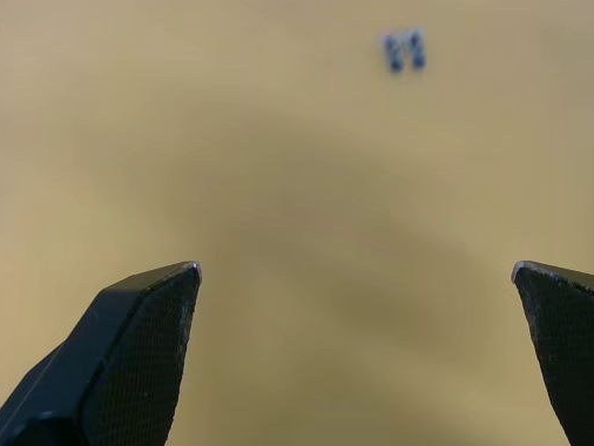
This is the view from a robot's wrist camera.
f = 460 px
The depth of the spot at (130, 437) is 6.7 cm.
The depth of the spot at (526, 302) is 9.8 cm.
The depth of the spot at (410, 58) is 18.8 cm.
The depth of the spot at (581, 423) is 7.3 cm.
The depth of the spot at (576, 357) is 7.7 cm.
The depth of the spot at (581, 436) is 7.4 cm.
